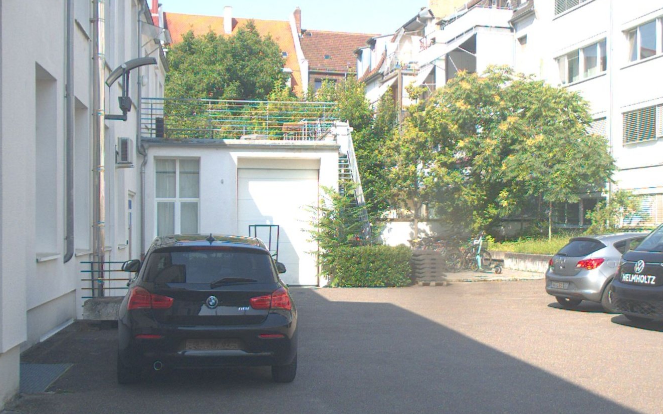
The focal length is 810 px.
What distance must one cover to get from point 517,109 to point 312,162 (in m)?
11.5

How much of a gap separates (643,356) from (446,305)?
664 centimetres

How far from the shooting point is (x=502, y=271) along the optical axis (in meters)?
26.9

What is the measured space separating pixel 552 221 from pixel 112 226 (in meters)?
20.2

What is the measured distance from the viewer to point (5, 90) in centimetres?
659

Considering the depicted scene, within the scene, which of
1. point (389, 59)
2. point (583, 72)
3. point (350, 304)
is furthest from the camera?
point (389, 59)

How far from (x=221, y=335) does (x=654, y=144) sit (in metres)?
26.0

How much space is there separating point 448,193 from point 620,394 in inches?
1046

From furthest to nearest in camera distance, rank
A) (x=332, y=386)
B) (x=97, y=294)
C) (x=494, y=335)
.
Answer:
(x=97, y=294)
(x=494, y=335)
(x=332, y=386)

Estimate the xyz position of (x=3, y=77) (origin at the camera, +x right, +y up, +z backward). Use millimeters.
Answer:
(-2625, 989, -6563)

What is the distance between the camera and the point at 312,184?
24506 mm

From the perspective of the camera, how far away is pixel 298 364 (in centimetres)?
804

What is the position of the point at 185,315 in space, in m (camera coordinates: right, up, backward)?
(-1.33, -0.94, -7.41)

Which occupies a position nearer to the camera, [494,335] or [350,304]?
[494,335]

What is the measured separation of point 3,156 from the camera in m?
6.57

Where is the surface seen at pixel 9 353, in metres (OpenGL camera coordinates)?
(-2.68, -1.17, -6.78)

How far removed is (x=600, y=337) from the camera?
1174 centimetres

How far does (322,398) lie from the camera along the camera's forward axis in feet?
24.5

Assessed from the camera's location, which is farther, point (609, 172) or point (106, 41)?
point (609, 172)

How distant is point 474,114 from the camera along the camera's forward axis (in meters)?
30.9

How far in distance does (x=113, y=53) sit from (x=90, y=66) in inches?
107

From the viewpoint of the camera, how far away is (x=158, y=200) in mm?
23548

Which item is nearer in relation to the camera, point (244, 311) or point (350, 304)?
point (244, 311)
